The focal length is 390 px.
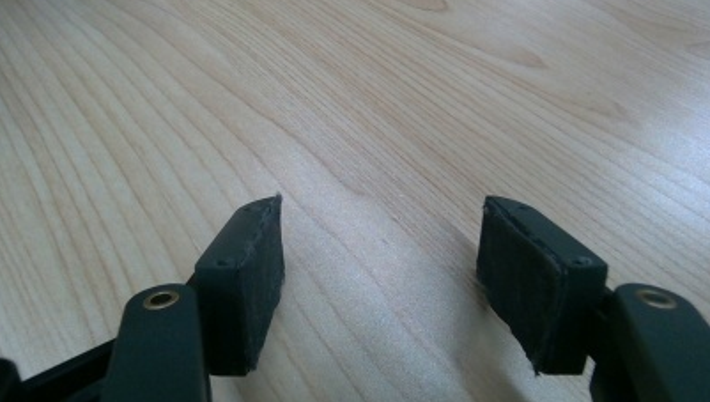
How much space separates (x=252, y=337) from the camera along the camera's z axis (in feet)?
0.23

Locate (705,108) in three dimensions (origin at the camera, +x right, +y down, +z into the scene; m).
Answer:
(0.127, -0.033, 0.141)

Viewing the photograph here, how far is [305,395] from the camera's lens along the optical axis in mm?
92

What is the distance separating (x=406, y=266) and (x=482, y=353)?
0.03 meters

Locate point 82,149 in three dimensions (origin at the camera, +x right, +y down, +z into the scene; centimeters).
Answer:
(-9.4, -1.8, 13.0)

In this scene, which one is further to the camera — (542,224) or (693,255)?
(693,255)

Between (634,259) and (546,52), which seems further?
(546,52)

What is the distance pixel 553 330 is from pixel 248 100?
12.1cm

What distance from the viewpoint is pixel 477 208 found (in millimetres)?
119

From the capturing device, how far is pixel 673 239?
0.372ft

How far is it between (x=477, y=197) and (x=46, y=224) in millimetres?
132

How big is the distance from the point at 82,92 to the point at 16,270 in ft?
0.23

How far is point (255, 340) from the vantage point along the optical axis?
7.2 cm

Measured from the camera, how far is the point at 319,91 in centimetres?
14.5

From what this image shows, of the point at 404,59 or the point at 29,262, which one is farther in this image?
the point at 404,59

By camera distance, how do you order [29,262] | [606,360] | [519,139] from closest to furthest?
[606,360] → [29,262] → [519,139]

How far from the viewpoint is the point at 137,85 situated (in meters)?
0.15

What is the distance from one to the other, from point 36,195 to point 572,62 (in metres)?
0.20

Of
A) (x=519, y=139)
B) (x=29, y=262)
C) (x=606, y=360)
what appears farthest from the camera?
(x=519, y=139)

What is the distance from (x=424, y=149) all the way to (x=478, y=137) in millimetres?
20

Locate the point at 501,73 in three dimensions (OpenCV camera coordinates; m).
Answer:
(0.057, -0.050, 0.150)

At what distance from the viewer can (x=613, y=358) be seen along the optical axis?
0.202 feet

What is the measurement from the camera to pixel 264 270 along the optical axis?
0.08m
